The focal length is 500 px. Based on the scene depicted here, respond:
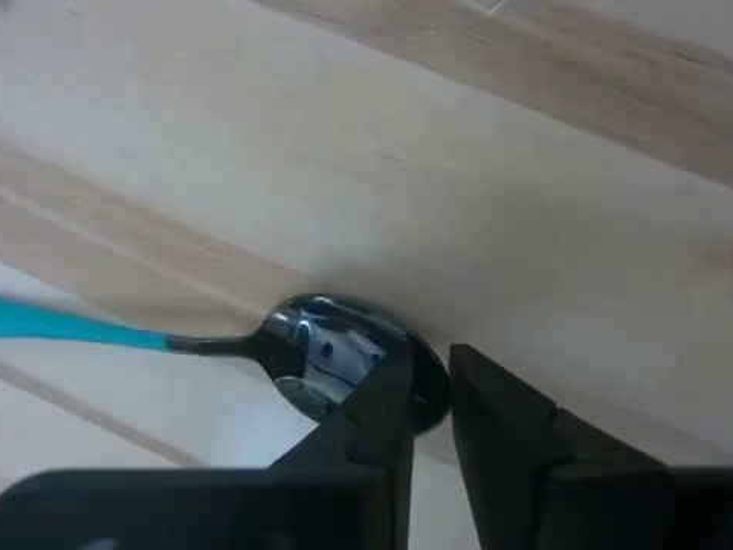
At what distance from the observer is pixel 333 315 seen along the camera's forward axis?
0.391ft

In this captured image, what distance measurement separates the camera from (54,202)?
14.1 centimetres

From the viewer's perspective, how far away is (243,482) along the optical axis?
0.034 metres

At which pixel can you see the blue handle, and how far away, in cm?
[17, 320], 15.2 cm

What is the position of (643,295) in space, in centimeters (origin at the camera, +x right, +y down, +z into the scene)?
(6.2, 0.5, 10.8)

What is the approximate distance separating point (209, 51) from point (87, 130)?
42 mm

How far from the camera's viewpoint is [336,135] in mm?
113

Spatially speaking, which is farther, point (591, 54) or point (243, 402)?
point (243, 402)

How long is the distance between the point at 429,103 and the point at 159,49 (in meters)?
0.065

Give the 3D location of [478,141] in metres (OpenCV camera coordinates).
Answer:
(0.024, -0.029, 0.106)

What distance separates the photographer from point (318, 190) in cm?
12.0

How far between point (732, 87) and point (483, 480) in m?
0.086

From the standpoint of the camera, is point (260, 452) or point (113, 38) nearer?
point (113, 38)

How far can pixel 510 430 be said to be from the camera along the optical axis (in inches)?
2.62

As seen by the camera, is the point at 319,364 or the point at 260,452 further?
the point at 260,452

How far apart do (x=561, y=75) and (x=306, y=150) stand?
5.7 cm

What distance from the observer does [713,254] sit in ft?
0.333

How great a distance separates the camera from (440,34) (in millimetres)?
100
